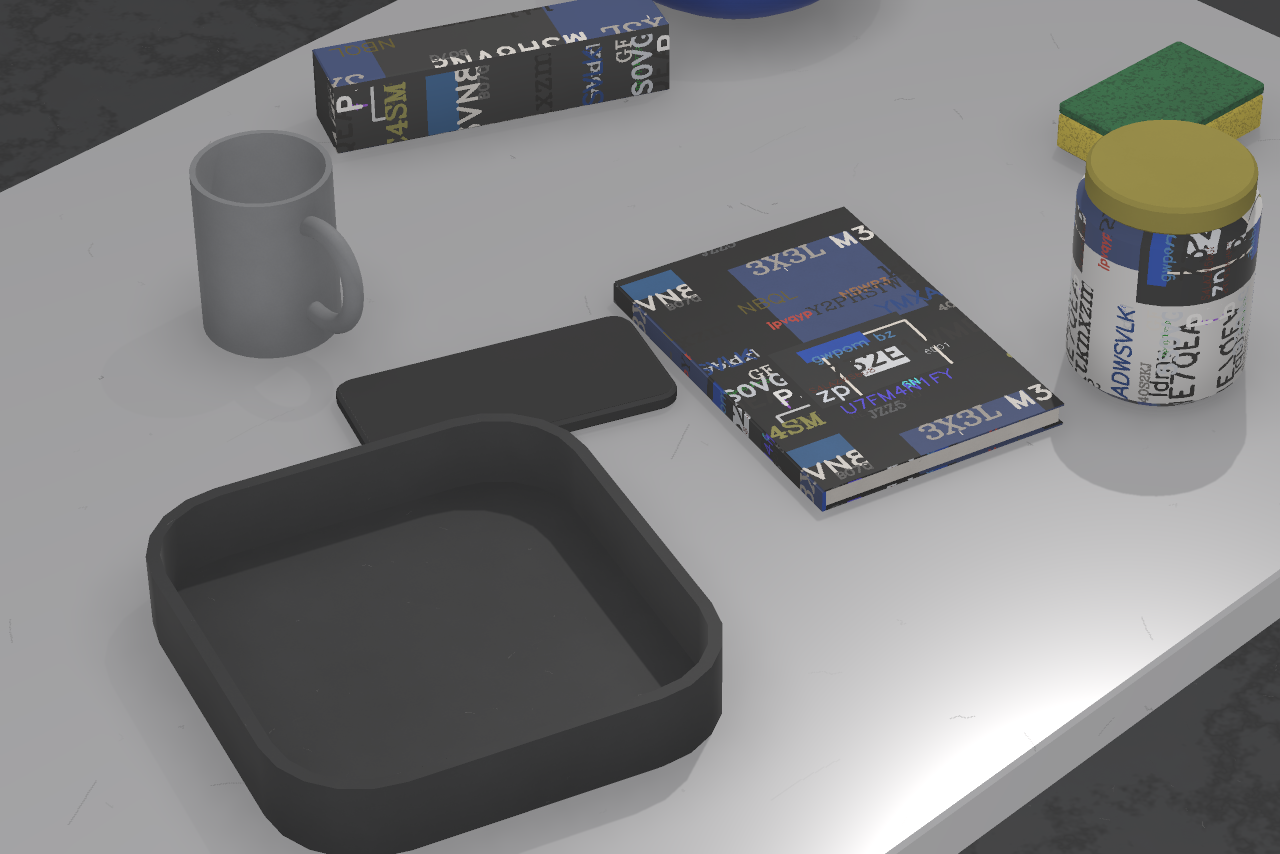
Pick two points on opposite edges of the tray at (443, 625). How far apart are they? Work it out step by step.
Real span ~ 21.4 cm
Endpoints: (198, 707), (669, 550)
Apparent span = sqrt((669 - 198)**2 + (707 - 550)**2) = 496 px
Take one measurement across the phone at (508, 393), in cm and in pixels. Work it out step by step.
Real span ~ 15.2 cm
Endpoints: (353, 431), (656, 357)
Apparent span = sqrt((656 - 353)**2 + (431 - 357)**2) = 312 px
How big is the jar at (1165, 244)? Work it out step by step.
Real span ~ 13.4 cm
Endpoints: (1153, 405), (1175, 120)
Apparent span = sqrt((1175 - 1153)**2 + (405 - 120)**2) = 286 px
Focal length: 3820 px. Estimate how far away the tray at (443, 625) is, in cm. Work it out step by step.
Depth = focal length * real span / apparent span = 3820 * 21.4 / 496 = 164.8 cm
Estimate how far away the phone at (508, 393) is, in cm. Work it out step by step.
Depth = focal length * real span / apparent span = 3820 * 15.2 / 312 = 186.1 cm
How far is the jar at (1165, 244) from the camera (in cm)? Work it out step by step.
Depth = focal length * real span / apparent span = 3820 * 13.4 / 286 = 179.0 cm
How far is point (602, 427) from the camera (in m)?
1.798
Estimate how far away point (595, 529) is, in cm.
172.4
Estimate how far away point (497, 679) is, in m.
1.647
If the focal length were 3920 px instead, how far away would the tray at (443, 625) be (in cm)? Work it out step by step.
Depth = focal length * real span / apparent span = 3920 * 21.4 / 496 = 169.1 cm
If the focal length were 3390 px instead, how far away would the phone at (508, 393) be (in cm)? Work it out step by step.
Depth = focal length * real span / apparent span = 3390 * 15.2 / 312 = 165.2 cm
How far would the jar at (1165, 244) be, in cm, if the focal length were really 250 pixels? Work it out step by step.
Depth = focal length * real span / apparent span = 250 * 13.4 / 286 = 11.7 cm
